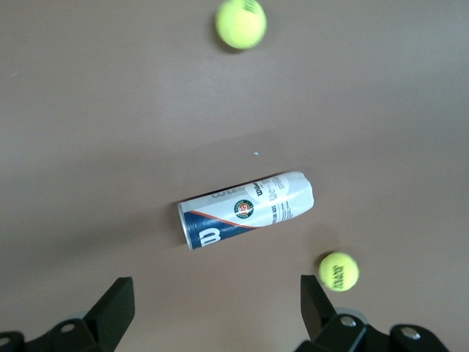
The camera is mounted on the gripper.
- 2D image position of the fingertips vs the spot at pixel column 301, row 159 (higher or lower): lower
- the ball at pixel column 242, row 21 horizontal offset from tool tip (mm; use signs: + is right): +21
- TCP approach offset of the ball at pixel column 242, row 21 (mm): 246
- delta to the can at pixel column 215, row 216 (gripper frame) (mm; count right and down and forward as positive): -17, +27, +251
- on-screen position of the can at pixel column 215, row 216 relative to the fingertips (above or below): above
